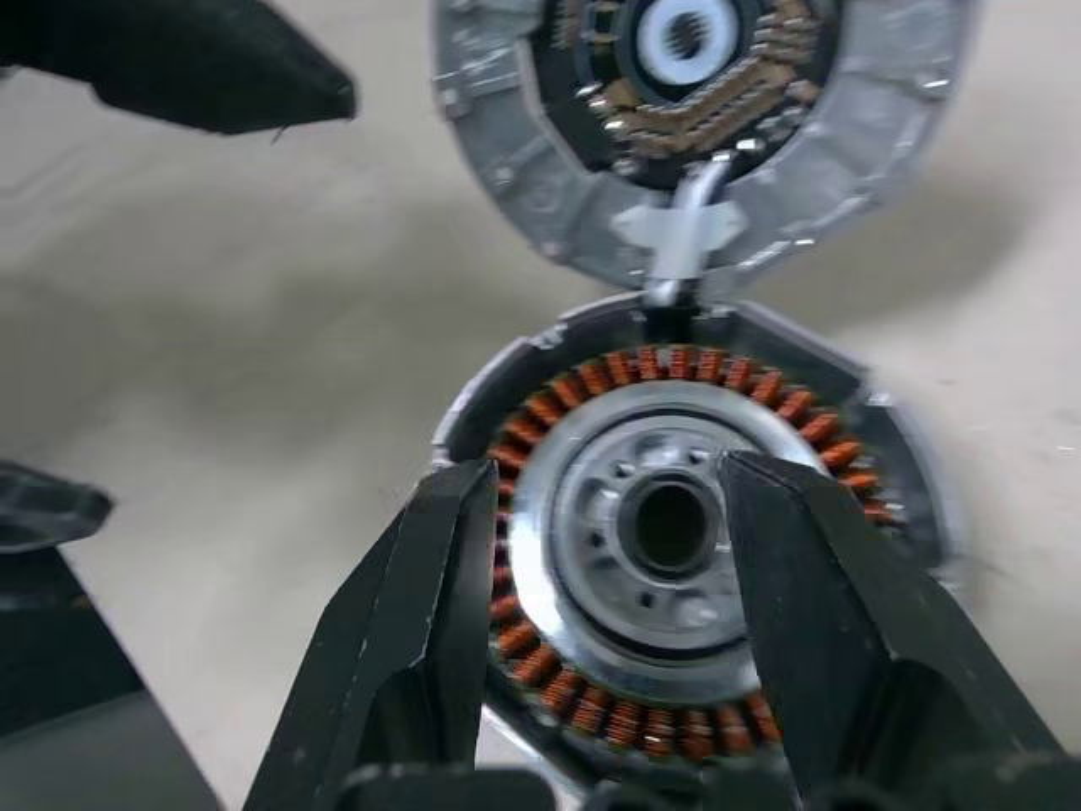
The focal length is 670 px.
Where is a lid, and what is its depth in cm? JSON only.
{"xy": [583, 105], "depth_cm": 13.6}
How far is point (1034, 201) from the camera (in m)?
0.173
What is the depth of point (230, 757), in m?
0.155
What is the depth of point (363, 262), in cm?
20.5
